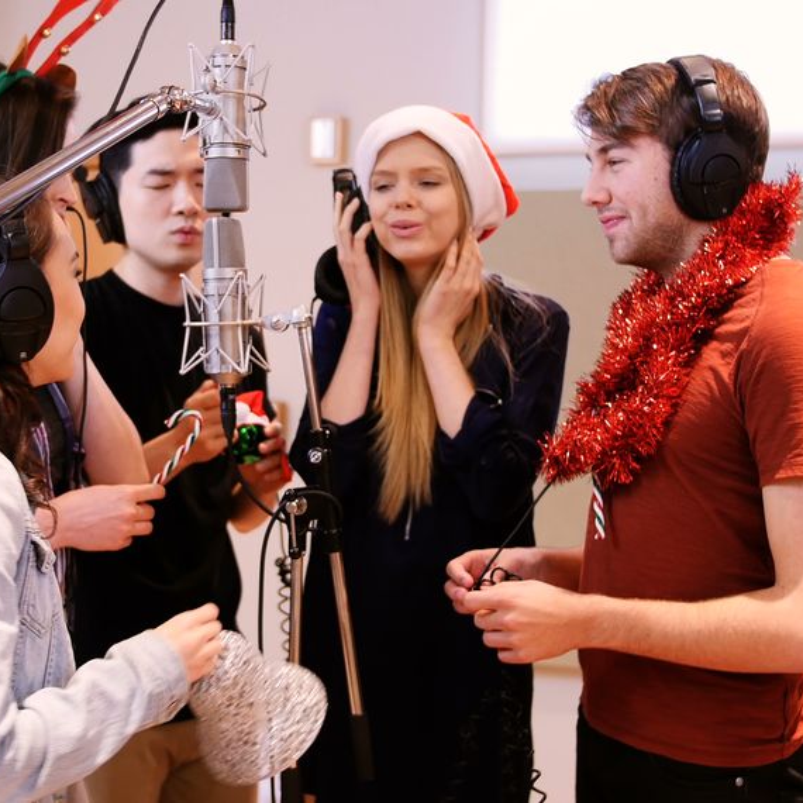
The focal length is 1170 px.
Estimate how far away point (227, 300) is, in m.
1.439
